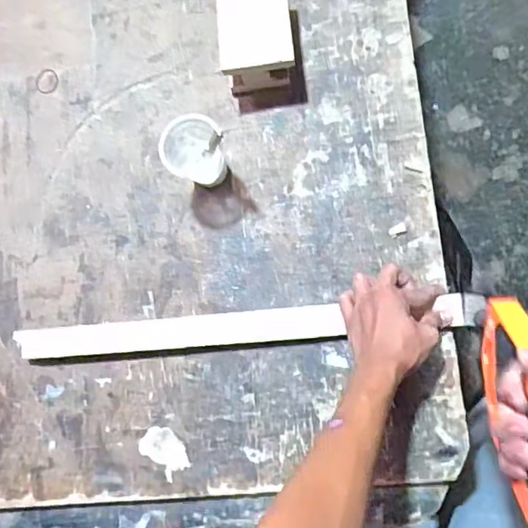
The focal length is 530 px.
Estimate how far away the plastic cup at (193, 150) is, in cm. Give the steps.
Edge pixels: (194, 113), (194, 183)
Real size ≈ 8.4 cm
Size in pixels = 183 - 113 = 70 px
Depth = focal length · real size / size in pixels = 530 · 8.4 / 70 = 63.6 cm
